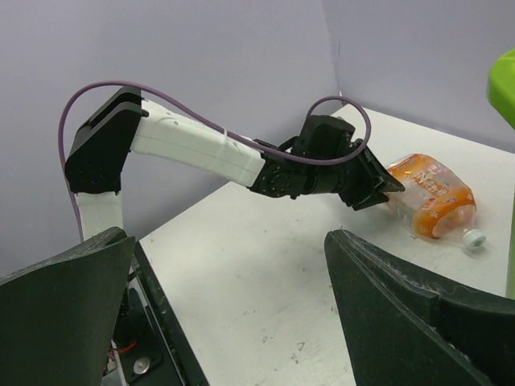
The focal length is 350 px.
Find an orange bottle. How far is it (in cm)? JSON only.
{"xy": [434, 207], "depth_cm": 55.8}
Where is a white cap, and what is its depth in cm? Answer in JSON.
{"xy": [472, 239], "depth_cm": 55.5}
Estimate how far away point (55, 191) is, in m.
0.766
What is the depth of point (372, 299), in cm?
10.1
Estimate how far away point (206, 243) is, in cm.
78.1
